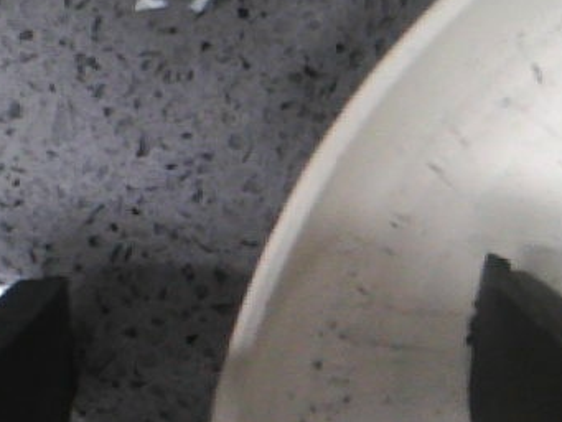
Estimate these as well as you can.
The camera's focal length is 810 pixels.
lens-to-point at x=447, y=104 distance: 12cm.
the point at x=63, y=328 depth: 11cm.
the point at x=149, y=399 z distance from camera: 13cm.
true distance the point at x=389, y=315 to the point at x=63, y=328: 5cm.
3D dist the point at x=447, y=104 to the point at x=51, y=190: 6cm.
